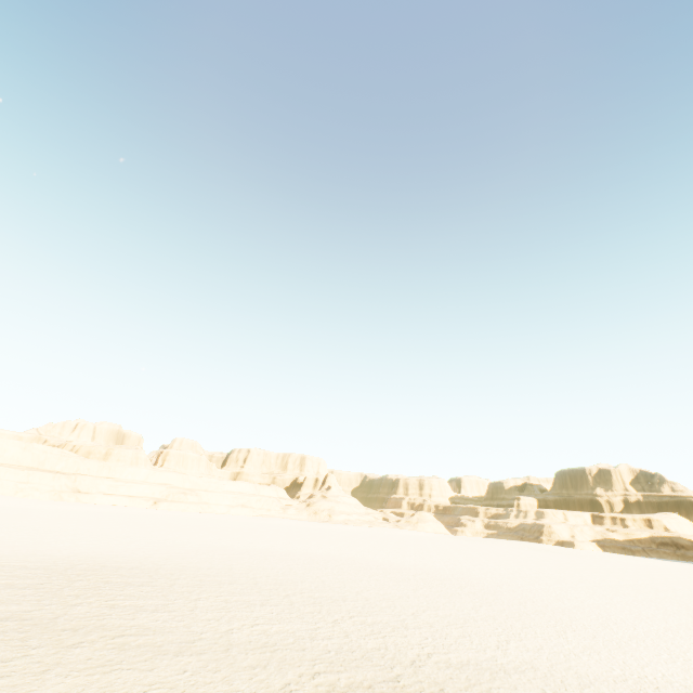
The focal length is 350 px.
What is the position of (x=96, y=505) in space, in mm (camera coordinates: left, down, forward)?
(44839, 28499, 62250)

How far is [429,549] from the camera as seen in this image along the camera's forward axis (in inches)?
1742

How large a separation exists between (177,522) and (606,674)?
51380 mm

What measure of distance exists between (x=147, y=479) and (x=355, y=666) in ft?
284

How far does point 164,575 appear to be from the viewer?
16.0 meters

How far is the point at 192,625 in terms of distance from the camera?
1017 cm

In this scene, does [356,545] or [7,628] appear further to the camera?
[356,545]

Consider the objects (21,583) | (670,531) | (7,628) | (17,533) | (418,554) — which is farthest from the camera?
(670,531)

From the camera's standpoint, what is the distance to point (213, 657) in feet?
27.0

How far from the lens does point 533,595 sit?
20.2 m

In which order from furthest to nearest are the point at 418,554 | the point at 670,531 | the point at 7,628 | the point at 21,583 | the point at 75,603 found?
the point at 670,531
the point at 418,554
the point at 21,583
the point at 75,603
the point at 7,628

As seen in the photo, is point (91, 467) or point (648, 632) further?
point (91, 467)

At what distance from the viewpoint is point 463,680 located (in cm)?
833

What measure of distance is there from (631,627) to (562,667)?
28.5 feet

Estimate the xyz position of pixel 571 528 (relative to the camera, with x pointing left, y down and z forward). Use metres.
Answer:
(-49.56, 40.25, 76.44)

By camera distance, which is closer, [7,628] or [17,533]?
[7,628]

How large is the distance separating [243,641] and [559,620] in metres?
13.6

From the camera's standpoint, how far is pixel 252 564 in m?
21.1

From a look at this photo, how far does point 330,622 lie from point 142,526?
3493cm

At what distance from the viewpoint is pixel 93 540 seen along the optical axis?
79.7 ft

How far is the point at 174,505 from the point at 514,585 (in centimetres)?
7112

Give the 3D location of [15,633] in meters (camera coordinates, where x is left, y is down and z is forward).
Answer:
(8.08, 7.02, 8.46)

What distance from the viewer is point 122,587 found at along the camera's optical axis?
13414mm
